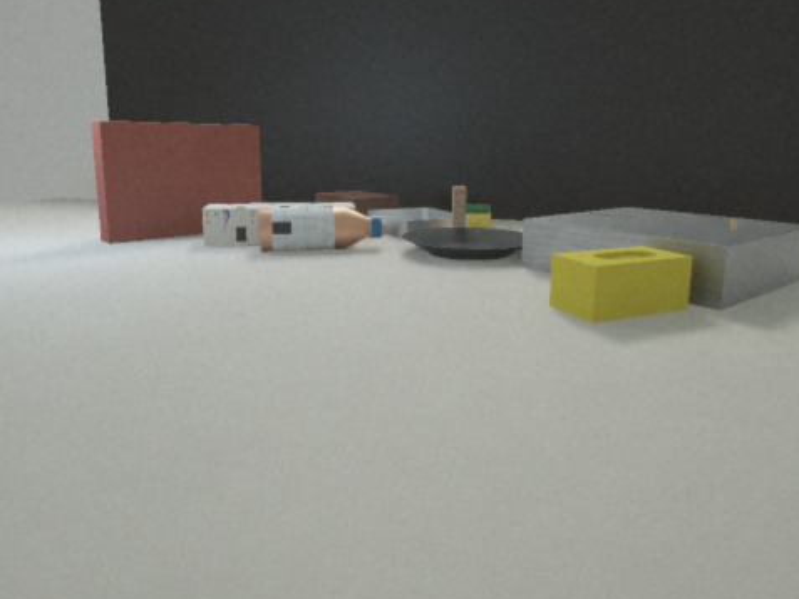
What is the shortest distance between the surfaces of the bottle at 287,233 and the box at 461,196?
4.4 in

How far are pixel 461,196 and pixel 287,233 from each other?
9.9 in

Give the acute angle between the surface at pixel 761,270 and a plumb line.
0 deg

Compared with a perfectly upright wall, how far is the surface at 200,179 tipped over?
0 deg

